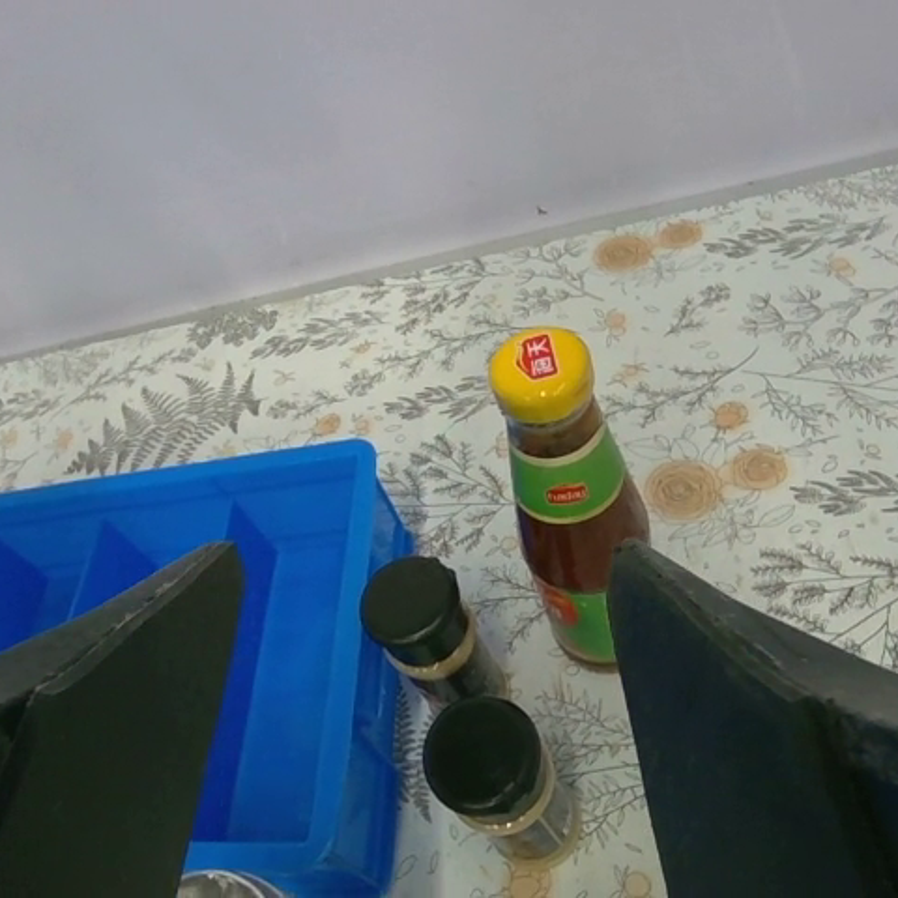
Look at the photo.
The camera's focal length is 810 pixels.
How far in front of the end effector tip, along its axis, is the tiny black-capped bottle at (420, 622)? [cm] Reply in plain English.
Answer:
The fingertips would come level with the tiny black-capped bottle at (420, 622) after a forward move of 7 centimetres.
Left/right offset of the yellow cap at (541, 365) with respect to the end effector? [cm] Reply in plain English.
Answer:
To be in line with the yellow cap at (541, 365), the fingertips should slide 4 centimetres to the right.
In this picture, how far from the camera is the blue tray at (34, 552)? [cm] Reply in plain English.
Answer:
From the lens, the blue tray at (34, 552) is about 50 centimetres away.
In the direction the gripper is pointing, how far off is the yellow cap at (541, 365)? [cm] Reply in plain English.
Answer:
Only counting the approach direction, the yellow cap at (541, 365) is forward of the fingertip plane by 10 centimetres.
